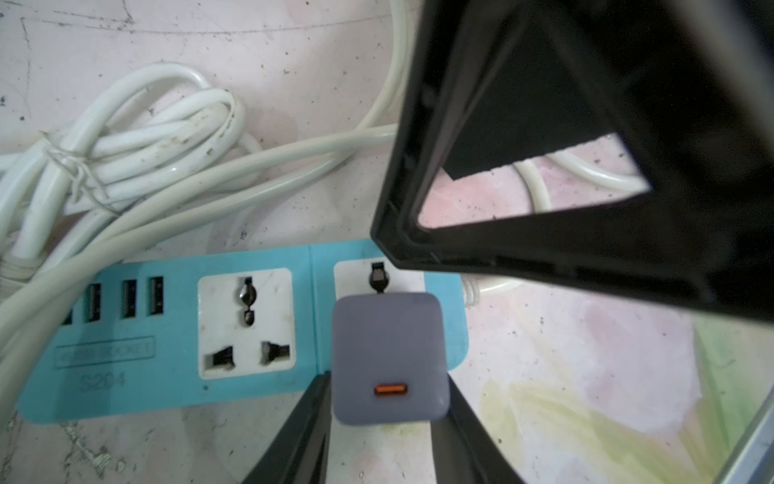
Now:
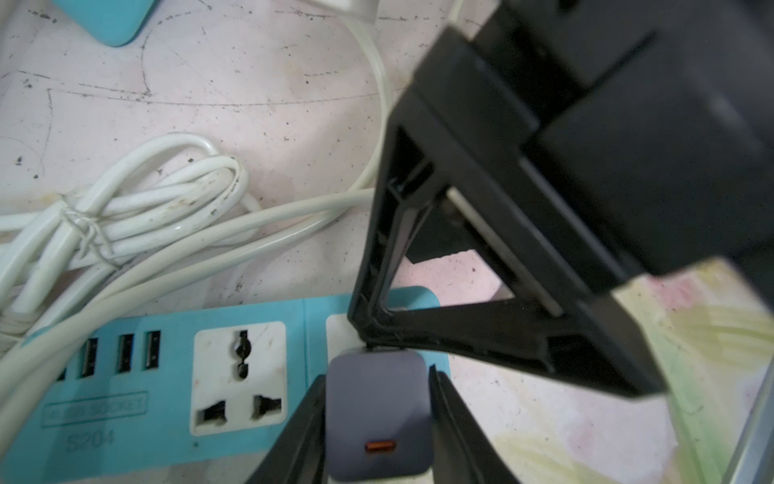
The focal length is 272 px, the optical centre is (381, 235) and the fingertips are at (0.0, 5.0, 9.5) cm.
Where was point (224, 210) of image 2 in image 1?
[222, 151]
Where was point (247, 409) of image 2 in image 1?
[255, 355]
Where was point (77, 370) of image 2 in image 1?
[83, 315]
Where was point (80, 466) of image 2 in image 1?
[94, 405]
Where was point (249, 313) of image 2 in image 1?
[253, 259]
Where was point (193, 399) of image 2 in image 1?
[200, 345]
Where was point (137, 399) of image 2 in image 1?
[145, 343]
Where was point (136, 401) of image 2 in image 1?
[144, 346]
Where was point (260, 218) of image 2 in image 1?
[262, 159]
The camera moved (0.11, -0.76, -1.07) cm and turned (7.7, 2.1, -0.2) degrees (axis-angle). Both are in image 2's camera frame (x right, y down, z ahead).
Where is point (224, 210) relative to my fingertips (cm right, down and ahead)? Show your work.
In image 1: (222, 151)
Lens distortion: small, but non-square pixels can throw off triangulation
Estimated depth ≈ 12.6 cm
Right of the camera = (x - centre x) × depth / focal length = (224 - 381) × 12.6 / 272 = -7.3 cm
Down from the camera = (y - centre y) × depth / focal length = (210 - 235) × 12.6 / 272 = -1.2 cm
Offset = (right, down, depth) - fingertips = (-7.3, -1.2, 12.6) - (0.0, 5.0, 9.5) = (-7.3, -6.2, 3.1) cm
Between the fingers? no
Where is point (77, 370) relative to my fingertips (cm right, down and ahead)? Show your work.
In image 1: (83, 315)
Lens distortion: small
With the camera's turn undone = (83, 315) rotated by (-7.7, -2.1, 0.2) degrees = (43, 360)
Disparity in x = 43 - 77 = -34 px
Pixels from centre = 43 - 381 = -338 px
Depth = (focal length × move right - pixels from centre × move ahead) / disparity = (272 × 0.11 - (-338) × (-1.07)) / (-34) = (29.92 - 361.66) / (-34) = -331.74 / (-34) = 9.8 cm
Right of the camera ≈ -11.0 cm
Down from the camera ≈ 4.6 cm
Offset = (right, down, depth) - fingertips = (-11.0, 4.6, 9.8) - (0.0, 5.0, 9.5) = (-11.0, -0.4, 0.3) cm
Between the fingers? no
